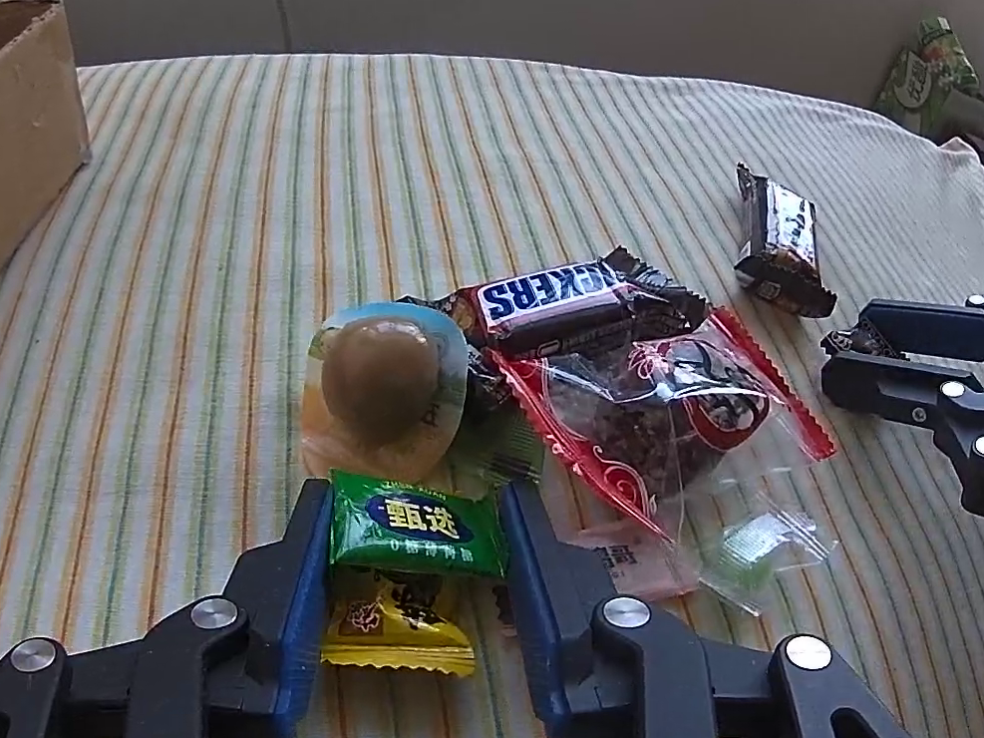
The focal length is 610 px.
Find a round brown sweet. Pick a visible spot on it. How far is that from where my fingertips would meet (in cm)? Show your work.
Where the fingertips would meet: pixel (419, 498), depth ≈ 13.1 cm
Round brown sweet: pixel (379, 372), depth ≈ 12.9 cm
Forward = object depth − fingertip depth = 12.9 − 13.1 = -0.2 cm
Right of the fingertips ≈ -0.8 cm
Down from the fingertips ≈ -2.8 cm
Straight-line distance = √(forward² + right² + down²) = √((-0.2)² + (-0.8)² + (-2.8)²) = 2.9 cm
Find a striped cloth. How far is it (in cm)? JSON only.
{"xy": [102, 444], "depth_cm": 13.0}
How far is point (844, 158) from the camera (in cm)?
27.2
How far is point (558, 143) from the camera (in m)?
0.233
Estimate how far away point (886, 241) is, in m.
0.227
